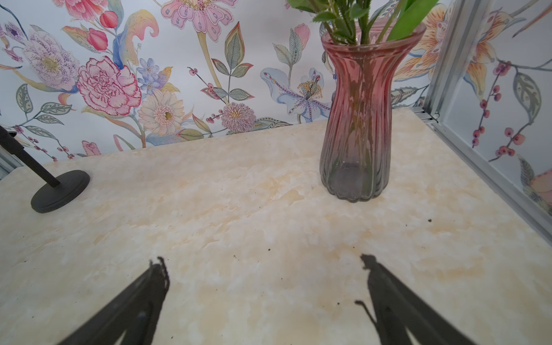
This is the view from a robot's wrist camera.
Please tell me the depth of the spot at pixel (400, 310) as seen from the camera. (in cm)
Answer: The depth is 8.0 cm.
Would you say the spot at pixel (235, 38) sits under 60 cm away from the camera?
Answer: Yes
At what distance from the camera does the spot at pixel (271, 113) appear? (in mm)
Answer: About 519 mm from the camera.
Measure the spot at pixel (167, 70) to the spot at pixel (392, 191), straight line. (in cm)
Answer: Around 50.3 cm, point to point.
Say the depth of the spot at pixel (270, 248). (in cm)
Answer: Roughly 30.1 cm.
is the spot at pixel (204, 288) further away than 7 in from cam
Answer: Yes
